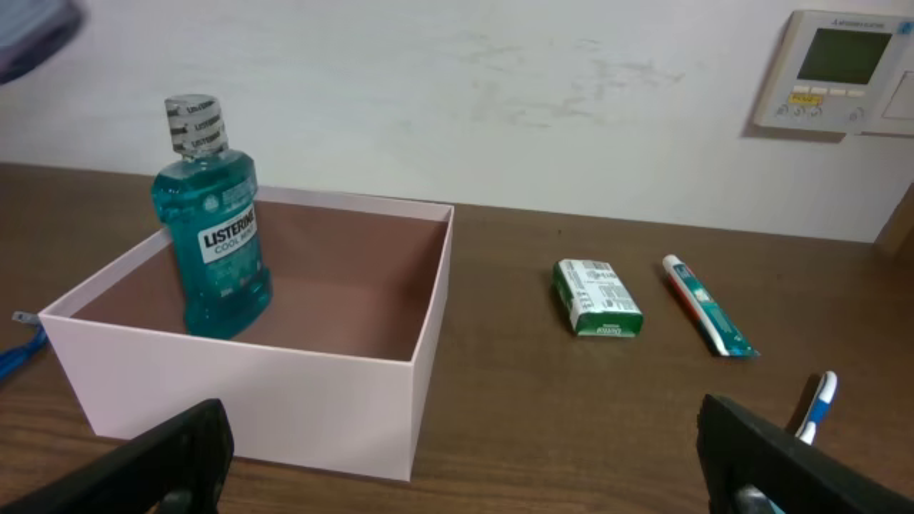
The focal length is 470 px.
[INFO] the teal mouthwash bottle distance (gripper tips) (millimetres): 265
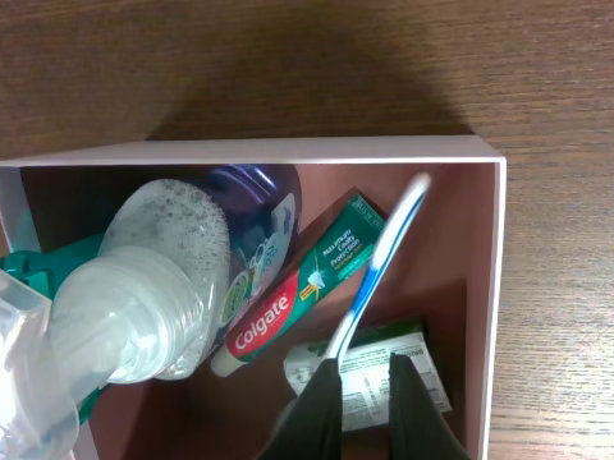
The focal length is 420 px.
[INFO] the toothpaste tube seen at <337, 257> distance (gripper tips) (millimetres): 135
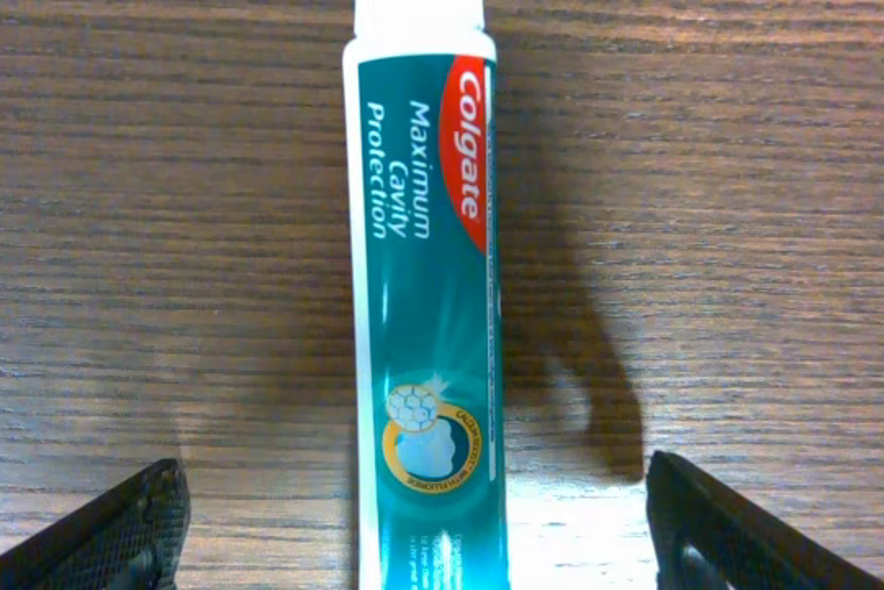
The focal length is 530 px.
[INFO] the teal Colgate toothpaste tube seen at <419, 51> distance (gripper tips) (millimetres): 71
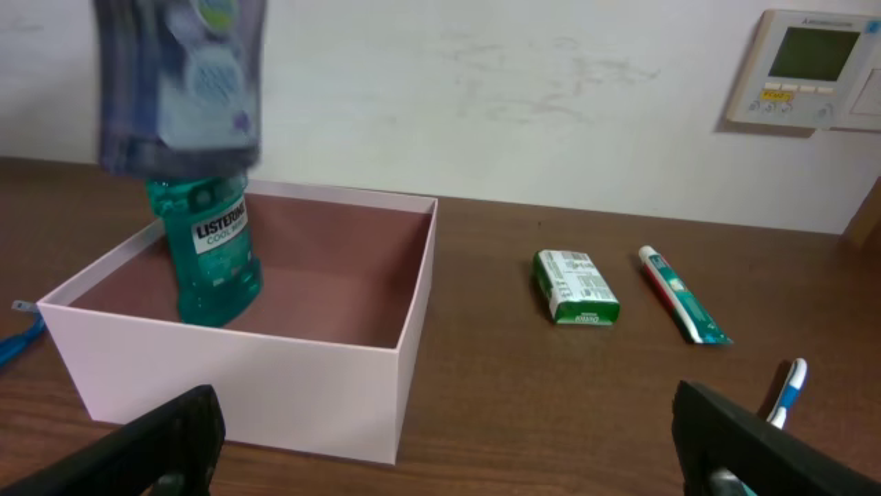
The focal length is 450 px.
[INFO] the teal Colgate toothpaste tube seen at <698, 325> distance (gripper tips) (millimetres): 380
